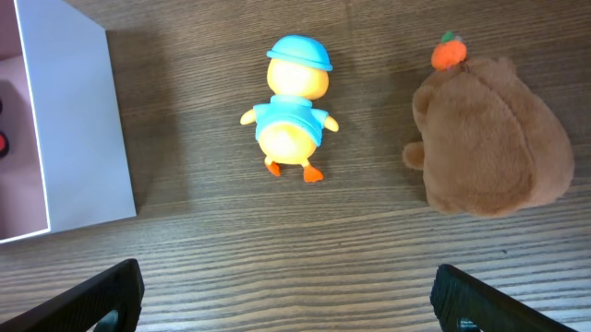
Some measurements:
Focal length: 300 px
To centre the orange ball at pixel x=450, y=52 in a zoomed-in view, which direction should the view window pan, right or left?
Options: right | left
Answer:
right
If someone at the camera is told to take the leftmost of the two, which do they pick, the orange ball at pixel x=450, y=52 or the blue hat at pixel x=296, y=49?
Options: the blue hat | the orange ball
Answer:
the blue hat
Counting pixel columns from the left edge, does the blue hat at pixel x=296, y=49 sit in a lower-numbered column than the brown plush toy at pixel x=491, y=156?
Options: yes | no
Answer:
yes
